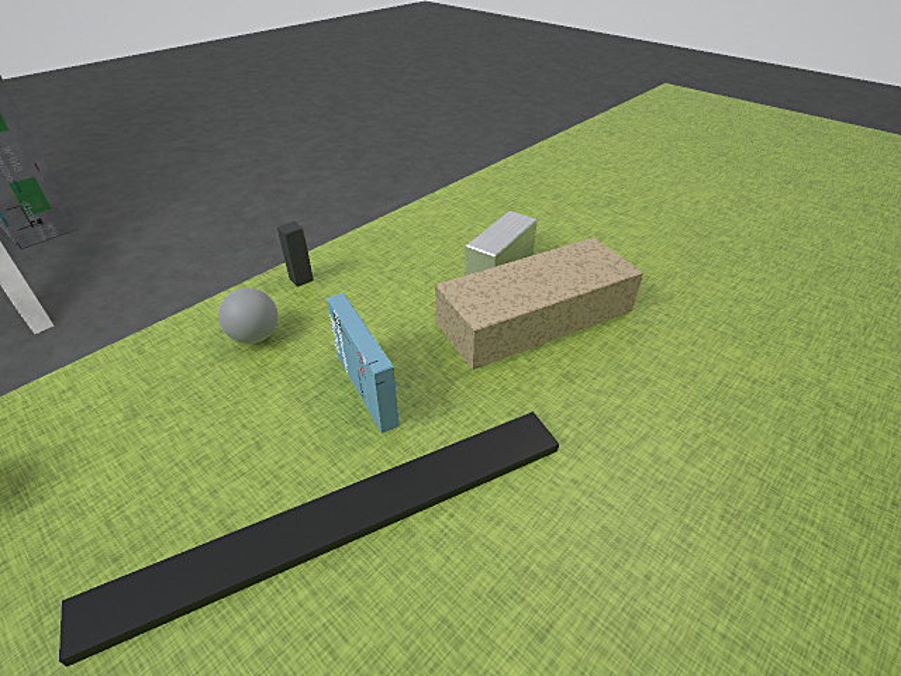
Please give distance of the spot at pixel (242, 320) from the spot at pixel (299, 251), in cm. About 8.6 centimeters.
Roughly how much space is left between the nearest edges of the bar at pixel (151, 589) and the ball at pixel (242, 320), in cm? About 13.7 centimeters.
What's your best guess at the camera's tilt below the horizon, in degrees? About 41 deg.
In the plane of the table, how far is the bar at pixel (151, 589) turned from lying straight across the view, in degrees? About 26 deg.
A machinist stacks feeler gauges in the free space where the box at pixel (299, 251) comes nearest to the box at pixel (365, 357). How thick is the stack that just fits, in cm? About 9.5 centimeters.
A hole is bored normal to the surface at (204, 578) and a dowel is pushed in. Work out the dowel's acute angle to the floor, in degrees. About 90 deg.
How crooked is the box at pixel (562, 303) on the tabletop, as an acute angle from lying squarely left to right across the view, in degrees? About 27 deg.
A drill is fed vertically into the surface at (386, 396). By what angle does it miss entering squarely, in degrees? About 90 deg.
